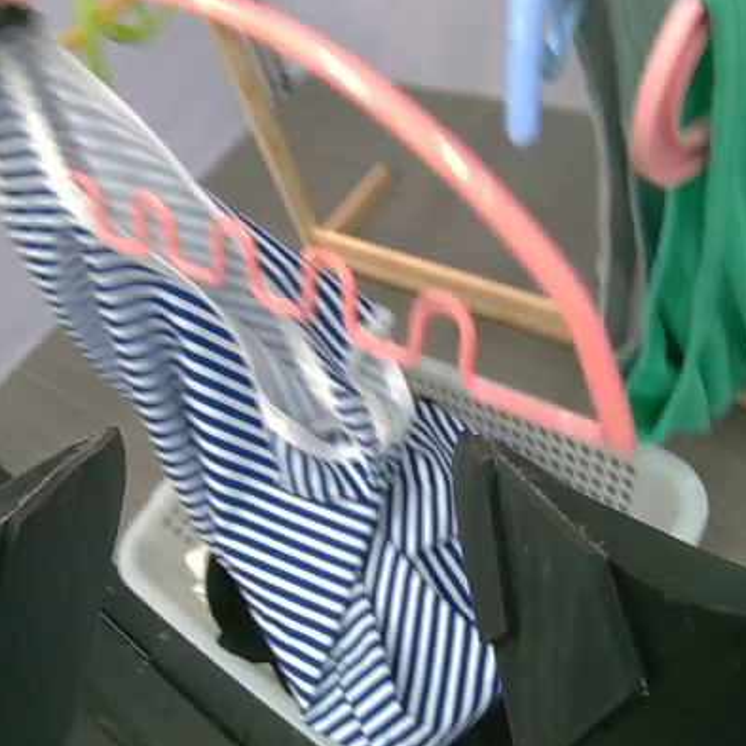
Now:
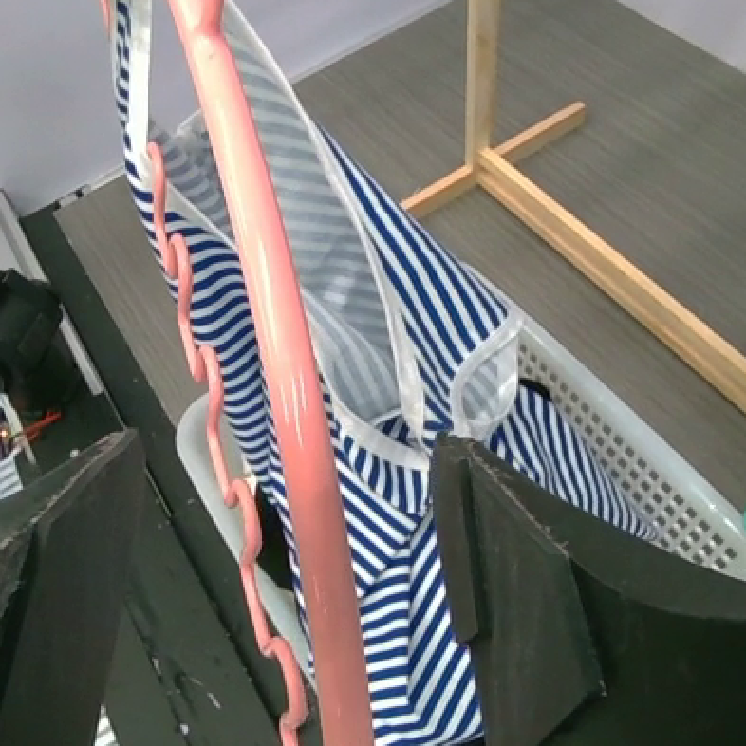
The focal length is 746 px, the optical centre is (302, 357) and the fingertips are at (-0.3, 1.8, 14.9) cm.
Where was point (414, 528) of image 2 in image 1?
[372, 533]
